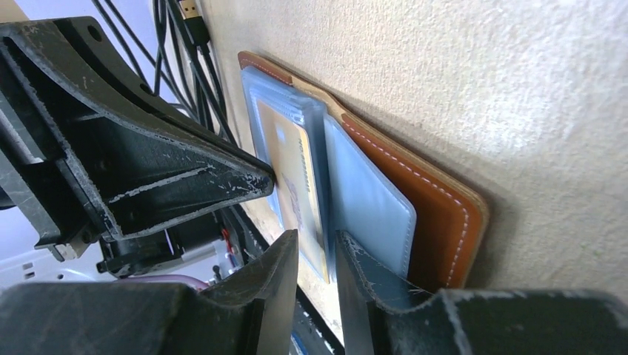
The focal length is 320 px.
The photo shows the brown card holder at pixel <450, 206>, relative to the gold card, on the right.
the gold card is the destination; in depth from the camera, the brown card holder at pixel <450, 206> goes farther
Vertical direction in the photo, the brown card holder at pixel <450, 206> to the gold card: up.
